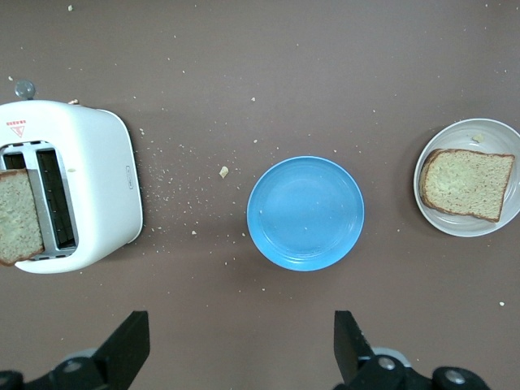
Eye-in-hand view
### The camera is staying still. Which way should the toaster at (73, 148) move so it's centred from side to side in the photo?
Right.

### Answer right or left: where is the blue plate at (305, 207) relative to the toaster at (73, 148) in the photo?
Right.

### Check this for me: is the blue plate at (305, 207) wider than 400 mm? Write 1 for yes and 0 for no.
0

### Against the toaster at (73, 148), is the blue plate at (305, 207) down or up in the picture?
Down.

